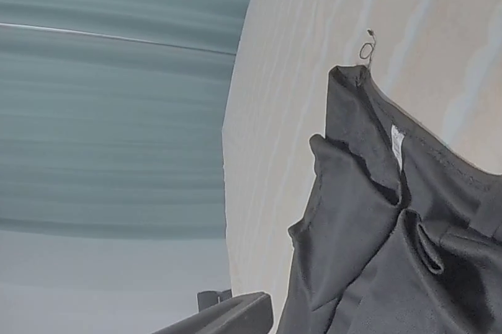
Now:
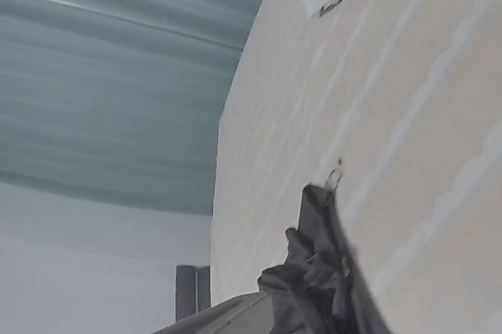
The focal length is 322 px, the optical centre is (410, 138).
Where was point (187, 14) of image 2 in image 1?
[179, 25]
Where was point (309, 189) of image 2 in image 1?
[336, 71]
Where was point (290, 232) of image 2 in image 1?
[318, 140]
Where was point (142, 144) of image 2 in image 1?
[148, 169]
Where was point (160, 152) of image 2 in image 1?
[167, 175]
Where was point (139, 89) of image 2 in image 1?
[139, 111]
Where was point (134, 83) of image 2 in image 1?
[132, 105]
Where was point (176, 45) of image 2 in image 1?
[171, 59]
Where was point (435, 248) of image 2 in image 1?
out of view
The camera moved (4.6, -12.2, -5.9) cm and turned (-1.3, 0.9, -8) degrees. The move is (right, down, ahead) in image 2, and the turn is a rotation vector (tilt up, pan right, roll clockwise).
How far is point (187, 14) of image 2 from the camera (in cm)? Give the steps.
Same point in image 1: (179, 25)
Lens distortion: too large to triangulate
Depth by eye ≈ 137.0 cm
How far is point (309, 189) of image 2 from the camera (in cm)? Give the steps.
Same point in image 1: (336, 71)
Lens distortion: small
Without the rotation = (336, 71) rotated by (1.3, -0.9, 8) degrees = (341, 53)
Shift in y = 53 − 189 = -136 px
Pixels from centre = 53 − 138 = -85 px
Depth = (focal length × move down − pixels from centre × move ahead) ÷ shift = (322 × (-12.2) − (-85) × (-5.9)) ÷ (-136) = (-3928.4 − 501.5) ÷ (-136) = -4429.9 ÷ (-136) = 32.6 cm
